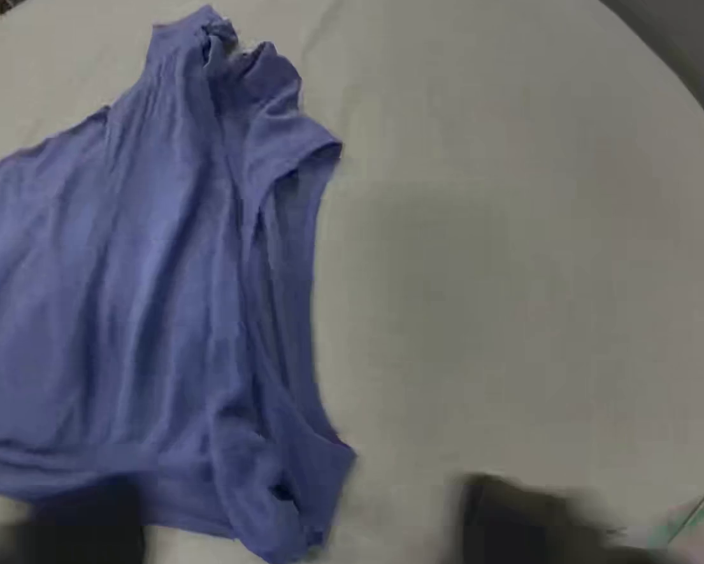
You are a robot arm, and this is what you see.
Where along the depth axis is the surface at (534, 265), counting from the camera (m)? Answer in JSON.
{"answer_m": 0.243}
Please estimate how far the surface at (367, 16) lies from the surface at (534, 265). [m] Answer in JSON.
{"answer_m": 0.348}
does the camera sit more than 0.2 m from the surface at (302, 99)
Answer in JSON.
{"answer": true}
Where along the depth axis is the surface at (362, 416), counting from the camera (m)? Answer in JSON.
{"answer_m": 0.208}
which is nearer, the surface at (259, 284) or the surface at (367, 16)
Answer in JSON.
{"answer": "surface at (259, 284)"}
